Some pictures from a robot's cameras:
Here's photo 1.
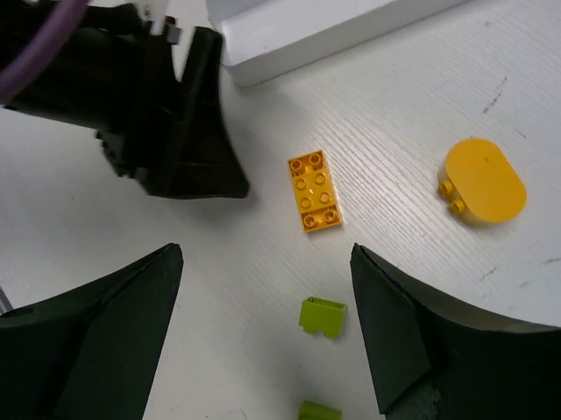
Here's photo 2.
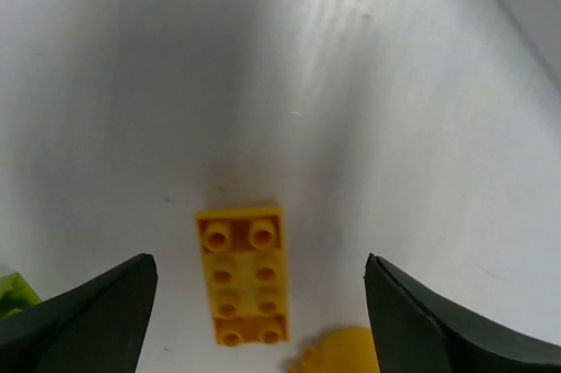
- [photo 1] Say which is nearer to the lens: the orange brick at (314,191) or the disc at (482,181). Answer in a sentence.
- Pretty sure it's the disc.
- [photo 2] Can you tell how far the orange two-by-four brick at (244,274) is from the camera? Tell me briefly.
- Approximately 6.4 inches.
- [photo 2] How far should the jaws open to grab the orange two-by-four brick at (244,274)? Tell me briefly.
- 1.2 inches or so.
